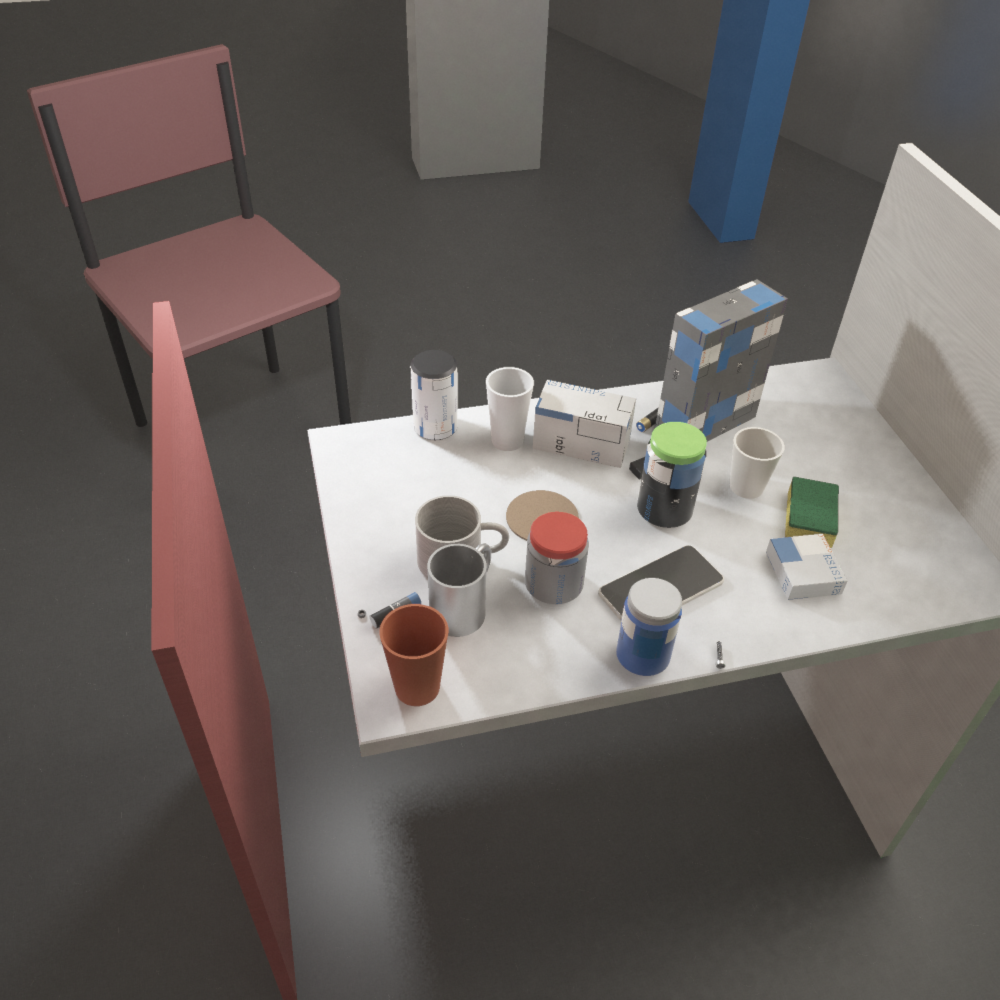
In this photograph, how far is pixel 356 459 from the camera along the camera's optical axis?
4.651ft

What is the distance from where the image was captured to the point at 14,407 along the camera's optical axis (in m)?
2.532

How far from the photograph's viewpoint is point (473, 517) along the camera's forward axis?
126.0 cm

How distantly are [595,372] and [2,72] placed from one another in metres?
3.025

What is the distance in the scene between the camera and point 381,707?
1122 millimetres

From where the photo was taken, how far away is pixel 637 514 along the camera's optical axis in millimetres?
1353

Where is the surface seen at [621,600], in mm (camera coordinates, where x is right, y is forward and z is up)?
(153, 1232, -127)

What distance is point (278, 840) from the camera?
1.645 m

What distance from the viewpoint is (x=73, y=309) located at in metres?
2.850

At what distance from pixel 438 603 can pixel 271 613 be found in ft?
3.314

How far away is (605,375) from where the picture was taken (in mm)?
2691

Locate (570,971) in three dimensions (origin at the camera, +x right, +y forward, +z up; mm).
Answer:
(114, 1576, -760)

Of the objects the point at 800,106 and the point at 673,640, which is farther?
the point at 800,106

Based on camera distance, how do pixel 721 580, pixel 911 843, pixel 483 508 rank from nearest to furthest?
pixel 721 580 < pixel 483 508 < pixel 911 843

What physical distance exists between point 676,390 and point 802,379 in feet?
1.011

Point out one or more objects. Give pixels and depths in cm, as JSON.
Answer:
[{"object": "mug", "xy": [451, 526], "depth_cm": 129.6}]

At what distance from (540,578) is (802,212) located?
8.596ft

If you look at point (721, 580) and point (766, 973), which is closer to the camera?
point (721, 580)
